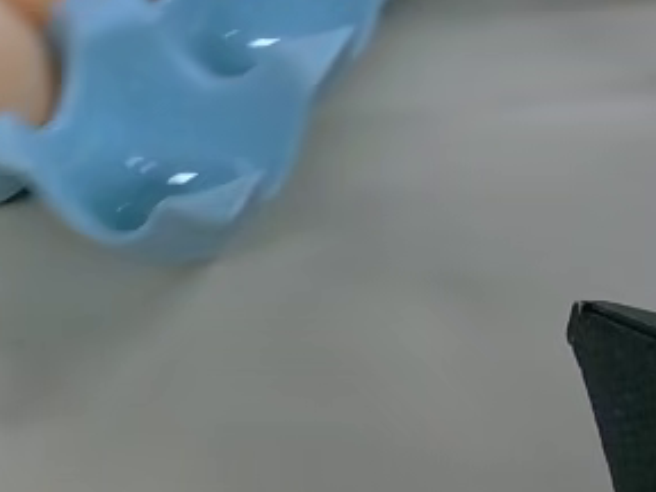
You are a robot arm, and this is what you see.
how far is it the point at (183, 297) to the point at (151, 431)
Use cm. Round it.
4
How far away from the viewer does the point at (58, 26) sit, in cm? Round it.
17
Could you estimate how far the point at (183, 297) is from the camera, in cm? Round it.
17
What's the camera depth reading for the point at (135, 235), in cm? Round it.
13
